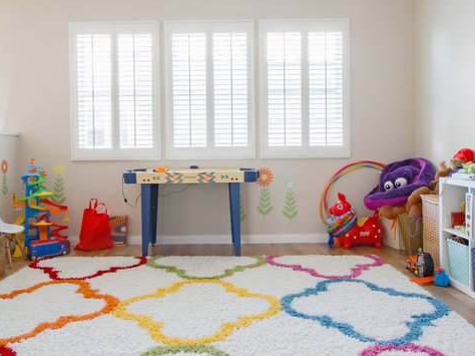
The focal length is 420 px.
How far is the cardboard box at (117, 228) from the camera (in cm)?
419.5
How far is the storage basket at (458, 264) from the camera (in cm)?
284.8
